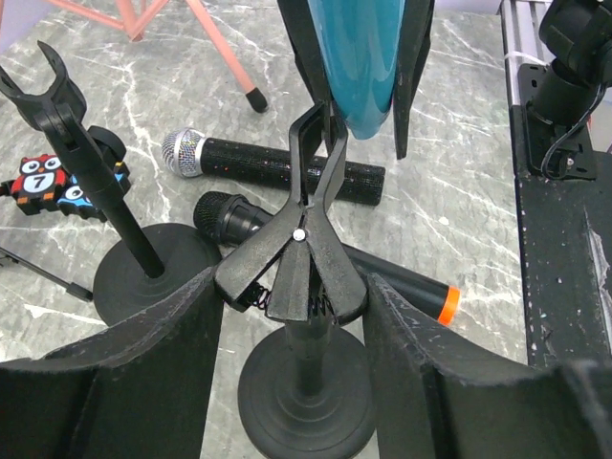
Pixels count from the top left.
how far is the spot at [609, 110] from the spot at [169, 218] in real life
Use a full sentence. The 3D distance between the spot at [169, 218] and the spot at [609, 110] comes to 0.537 metres.
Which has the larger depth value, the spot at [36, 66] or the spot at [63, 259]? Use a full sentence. Of the spot at [36, 66] and the spot at [63, 259], the more remote from the camera is the spot at [36, 66].
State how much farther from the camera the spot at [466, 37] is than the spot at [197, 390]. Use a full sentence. Seen from the camera, the spot at [466, 37] lies further off than the spot at [197, 390] by about 0.490 metres.
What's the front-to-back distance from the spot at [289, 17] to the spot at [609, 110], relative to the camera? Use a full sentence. The range offset of the spot at [609, 110] beyond the spot at [289, 17] is 0.303 metres.
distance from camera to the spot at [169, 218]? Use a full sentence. The estimated depth of the spot at [169, 218] from the camera is 0.420 metres.
